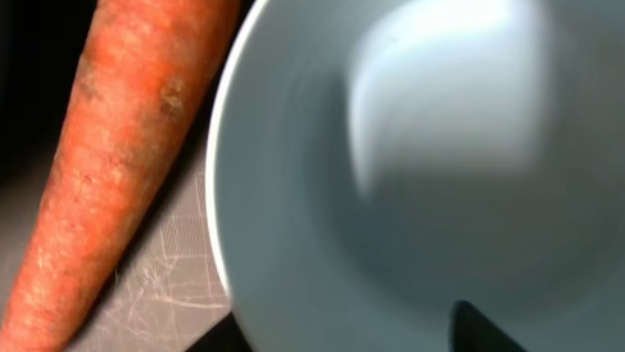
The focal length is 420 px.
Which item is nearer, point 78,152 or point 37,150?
point 78,152

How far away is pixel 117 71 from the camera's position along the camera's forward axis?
93mm

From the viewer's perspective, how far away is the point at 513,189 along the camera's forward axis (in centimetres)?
10.9

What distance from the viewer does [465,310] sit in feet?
0.279

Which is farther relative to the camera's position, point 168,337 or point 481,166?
point 168,337

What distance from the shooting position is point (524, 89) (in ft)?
0.340

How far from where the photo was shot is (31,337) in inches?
4.52

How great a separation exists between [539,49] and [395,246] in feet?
0.204

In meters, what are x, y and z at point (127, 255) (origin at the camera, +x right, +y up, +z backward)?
(-0.055, -0.024, -0.129)

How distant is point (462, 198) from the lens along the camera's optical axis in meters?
0.110

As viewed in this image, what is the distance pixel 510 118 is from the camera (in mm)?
106

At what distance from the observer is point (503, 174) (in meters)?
0.109

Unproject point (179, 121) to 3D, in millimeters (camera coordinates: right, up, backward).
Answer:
(-31, 13, -101)

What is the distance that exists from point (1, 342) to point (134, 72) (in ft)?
0.278

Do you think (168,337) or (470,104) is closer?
(470,104)

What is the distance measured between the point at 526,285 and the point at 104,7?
0.409ft

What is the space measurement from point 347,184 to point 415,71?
0.111ft

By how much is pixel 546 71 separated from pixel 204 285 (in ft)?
0.369

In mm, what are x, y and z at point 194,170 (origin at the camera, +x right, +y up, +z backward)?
(-34, 2, -123)

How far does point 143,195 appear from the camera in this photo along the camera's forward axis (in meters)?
0.106

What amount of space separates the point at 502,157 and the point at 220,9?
7.9cm
